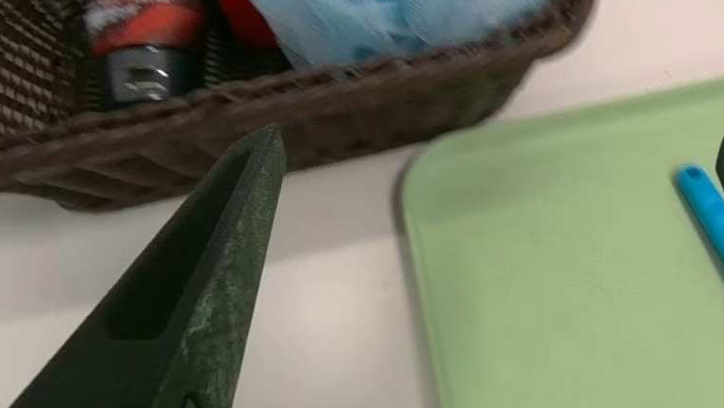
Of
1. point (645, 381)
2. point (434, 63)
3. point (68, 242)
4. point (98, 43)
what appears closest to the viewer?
point (434, 63)

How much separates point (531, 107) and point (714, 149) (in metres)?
0.094

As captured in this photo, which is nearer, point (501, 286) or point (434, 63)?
point (434, 63)

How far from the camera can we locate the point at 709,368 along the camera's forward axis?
0.241m

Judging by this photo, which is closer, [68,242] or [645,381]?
[645,381]

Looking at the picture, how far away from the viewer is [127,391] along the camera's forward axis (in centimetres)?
7.2

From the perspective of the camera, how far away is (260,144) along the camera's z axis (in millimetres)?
115

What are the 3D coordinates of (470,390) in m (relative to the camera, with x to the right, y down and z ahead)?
(0.046, 0.077, 0.258)

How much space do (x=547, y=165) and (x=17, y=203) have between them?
27.8 cm

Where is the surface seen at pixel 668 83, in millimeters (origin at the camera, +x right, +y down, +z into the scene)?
(166, -65, 310)

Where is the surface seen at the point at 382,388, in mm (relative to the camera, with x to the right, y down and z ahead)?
(10, 77, 269)

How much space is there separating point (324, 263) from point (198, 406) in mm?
219

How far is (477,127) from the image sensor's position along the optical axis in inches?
12.27

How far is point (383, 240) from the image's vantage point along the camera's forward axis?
0.300 metres

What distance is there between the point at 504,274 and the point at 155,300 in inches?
8.38

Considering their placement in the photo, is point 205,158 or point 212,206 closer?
point 212,206

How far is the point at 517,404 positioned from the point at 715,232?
0.116 meters

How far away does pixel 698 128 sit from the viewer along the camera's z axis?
11.39 inches

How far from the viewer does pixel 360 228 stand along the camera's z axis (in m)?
0.305

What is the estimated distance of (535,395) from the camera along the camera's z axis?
9.88 inches

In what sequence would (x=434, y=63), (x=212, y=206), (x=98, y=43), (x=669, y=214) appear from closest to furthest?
1. (x=212, y=206)
2. (x=434, y=63)
3. (x=669, y=214)
4. (x=98, y=43)

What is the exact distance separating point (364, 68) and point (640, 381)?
16.7 centimetres

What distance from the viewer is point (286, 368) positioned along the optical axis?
0.925 ft
